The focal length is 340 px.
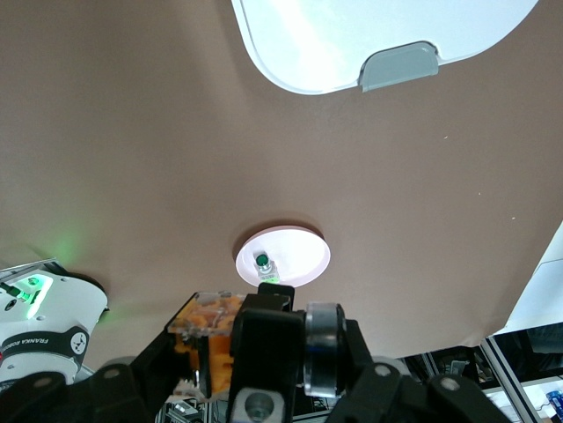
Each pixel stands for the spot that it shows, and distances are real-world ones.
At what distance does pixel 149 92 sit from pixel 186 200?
18.1 centimetres

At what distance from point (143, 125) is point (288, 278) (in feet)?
1.355

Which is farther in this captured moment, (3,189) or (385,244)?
(385,244)

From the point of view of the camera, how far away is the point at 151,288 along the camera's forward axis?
27.59 inches

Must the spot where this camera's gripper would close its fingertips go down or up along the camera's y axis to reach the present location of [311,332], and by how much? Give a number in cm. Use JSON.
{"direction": "up", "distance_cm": 1.8}

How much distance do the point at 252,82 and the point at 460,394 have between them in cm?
40.8

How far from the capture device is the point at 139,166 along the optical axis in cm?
49.6

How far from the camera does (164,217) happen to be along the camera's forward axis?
570mm

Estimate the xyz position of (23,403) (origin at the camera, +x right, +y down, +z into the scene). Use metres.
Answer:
(-0.074, 0.053, 0.096)

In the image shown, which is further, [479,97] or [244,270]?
[244,270]

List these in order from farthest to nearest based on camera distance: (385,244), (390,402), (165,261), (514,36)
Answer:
(385,244)
(165,261)
(514,36)
(390,402)

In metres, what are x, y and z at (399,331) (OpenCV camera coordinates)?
(0.335, 0.338, 0.986)

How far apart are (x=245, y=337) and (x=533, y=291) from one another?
107.7 cm

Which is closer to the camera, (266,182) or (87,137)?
(87,137)

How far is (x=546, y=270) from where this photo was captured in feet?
2.816

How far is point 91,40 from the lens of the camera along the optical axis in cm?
37.6

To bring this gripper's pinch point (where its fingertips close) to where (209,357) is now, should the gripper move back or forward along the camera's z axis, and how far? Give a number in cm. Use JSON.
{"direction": "back", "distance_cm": 4.1}

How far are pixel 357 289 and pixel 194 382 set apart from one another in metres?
0.708

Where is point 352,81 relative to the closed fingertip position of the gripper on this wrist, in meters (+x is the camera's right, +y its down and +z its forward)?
(0.067, -0.173, 0.118)

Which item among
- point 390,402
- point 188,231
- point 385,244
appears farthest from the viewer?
point 385,244

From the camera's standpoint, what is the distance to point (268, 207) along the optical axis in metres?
0.583

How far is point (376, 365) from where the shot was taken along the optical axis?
0.371ft

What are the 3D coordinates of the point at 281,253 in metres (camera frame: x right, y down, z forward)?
(-0.005, 0.073, 0.658)

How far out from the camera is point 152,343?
131 mm

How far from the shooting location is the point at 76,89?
0.410m

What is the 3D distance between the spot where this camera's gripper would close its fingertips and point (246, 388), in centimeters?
4.8

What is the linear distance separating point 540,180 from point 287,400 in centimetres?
69.3
